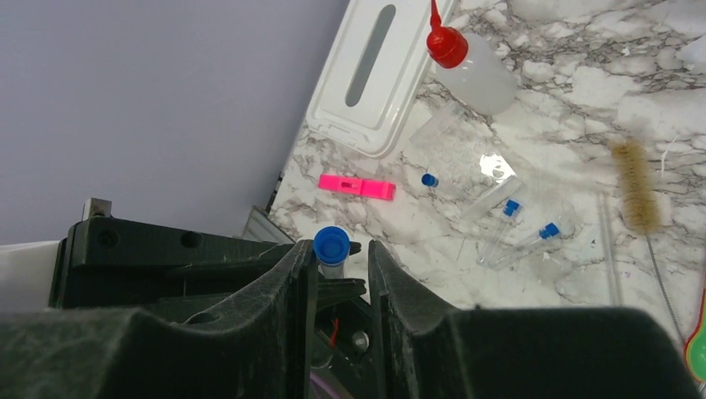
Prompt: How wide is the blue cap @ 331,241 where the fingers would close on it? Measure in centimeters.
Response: 1.3 cm

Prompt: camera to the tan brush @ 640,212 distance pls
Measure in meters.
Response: 0.319 m

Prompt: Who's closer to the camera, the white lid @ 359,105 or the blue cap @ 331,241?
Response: the blue cap

